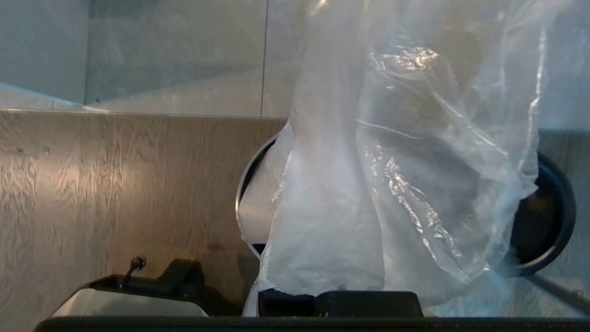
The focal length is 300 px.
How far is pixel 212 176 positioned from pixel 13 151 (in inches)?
23.77

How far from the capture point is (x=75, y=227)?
0.834 meters

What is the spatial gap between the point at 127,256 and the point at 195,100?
18.57 inches

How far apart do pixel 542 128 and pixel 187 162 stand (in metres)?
0.922

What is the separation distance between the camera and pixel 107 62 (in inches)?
32.86

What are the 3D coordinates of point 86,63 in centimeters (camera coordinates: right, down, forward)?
(-59.5, -29.2, 83.0)

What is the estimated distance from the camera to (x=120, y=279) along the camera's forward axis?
0.601 metres

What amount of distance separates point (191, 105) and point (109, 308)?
50.8 cm

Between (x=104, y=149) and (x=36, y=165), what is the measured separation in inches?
8.45

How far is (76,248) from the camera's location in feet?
2.729

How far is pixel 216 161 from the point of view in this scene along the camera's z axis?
802 mm

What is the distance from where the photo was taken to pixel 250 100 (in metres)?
0.795

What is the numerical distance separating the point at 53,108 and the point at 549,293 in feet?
4.391

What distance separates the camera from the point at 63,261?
0.833m

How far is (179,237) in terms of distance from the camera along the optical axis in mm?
809

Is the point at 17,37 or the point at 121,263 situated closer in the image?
the point at 17,37

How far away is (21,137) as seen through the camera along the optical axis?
852 mm

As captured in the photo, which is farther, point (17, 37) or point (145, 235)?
point (145, 235)

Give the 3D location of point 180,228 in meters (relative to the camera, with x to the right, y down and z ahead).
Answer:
(-0.316, 0.166, 0.809)

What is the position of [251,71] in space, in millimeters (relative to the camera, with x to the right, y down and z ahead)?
(-121, -256, 796)
